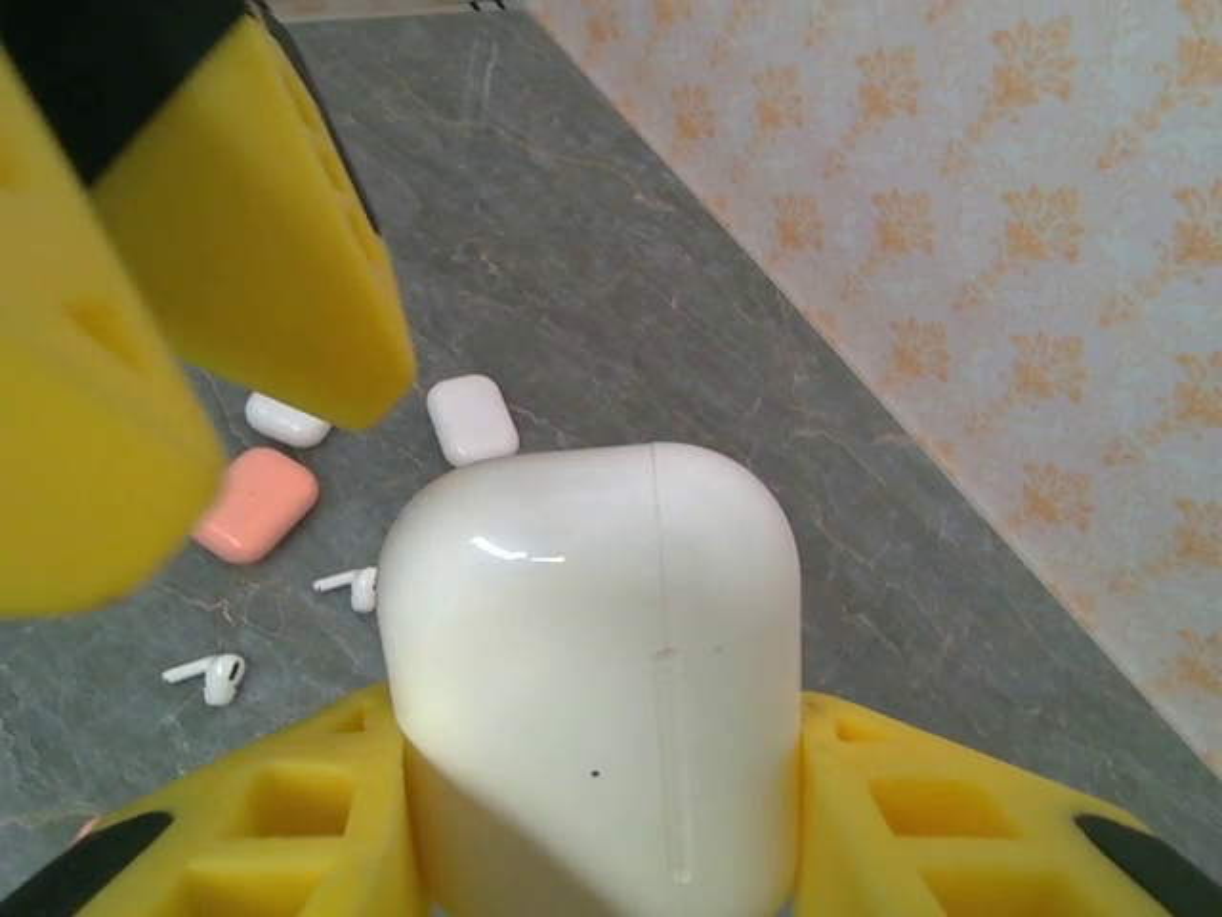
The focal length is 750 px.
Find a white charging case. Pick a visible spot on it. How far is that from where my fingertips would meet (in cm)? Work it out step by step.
Where the fingertips would meet: pixel (621, 733), depth: about 9.3 cm
White charging case: pixel (592, 610), depth: about 7.0 cm
Ahead = object depth - fingertip depth = 7.0 - 9.3 = -2.3 cm
Right of the fingertips: about -0.3 cm
Down from the fingertips: about -2.0 cm
Straight-line distance = sqrt(ahead^2 + right^2 + down^2) = sqrt((-2.3)^2 + (-0.3)^2 + (-2.0)^2) = 3.1 cm
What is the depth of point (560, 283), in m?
0.539
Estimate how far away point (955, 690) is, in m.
0.456
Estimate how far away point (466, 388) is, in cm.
44.0
